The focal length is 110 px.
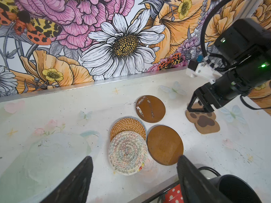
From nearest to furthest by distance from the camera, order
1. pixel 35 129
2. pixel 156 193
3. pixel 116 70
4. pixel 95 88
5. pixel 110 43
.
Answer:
1. pixel 156 193
2. pixel 35 129
3. pixel 110 43
4. pixel 95 88
5. pixel 116 70

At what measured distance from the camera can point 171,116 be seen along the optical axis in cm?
41.9

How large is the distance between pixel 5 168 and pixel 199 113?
22.84 inches

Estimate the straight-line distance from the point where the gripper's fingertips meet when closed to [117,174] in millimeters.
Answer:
242

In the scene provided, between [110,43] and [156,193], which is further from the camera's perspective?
[110,43]

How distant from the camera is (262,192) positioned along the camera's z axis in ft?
1.012

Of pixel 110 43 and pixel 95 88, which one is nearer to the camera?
pixel 110 43

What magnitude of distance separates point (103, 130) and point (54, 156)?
13.4cm

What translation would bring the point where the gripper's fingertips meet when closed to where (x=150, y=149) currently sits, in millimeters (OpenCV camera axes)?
(44, 83, 238)

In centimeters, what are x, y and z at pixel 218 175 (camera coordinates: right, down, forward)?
(21.7, 18.0, 30.3)

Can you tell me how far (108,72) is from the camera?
50.1 cm

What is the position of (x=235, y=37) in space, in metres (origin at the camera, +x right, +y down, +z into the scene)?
(0.210, -0.127, 0.235)

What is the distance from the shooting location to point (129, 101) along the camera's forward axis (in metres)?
0.444

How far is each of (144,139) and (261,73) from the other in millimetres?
296

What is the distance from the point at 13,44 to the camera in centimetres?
31.9

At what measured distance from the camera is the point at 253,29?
21.3 cm

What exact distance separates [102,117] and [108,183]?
0.176 metres

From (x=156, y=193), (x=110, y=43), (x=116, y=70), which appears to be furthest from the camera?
(x=116, y=70)

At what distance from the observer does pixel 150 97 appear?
0.448 metres

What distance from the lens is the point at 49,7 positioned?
291 millimetres

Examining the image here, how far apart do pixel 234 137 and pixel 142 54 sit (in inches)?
17.76

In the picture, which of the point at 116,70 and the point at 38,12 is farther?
the point at 116,70

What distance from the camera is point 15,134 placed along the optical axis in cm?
32.4

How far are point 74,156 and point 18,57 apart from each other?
330mm

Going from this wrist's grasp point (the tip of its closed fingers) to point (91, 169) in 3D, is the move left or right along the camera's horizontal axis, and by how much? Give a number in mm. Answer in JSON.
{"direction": "left", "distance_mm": 36}

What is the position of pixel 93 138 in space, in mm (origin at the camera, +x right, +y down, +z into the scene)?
(-124, 102, 342)

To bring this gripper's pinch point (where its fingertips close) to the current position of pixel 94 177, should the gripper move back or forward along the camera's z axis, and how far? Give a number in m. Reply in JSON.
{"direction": "forward", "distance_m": 0.191}
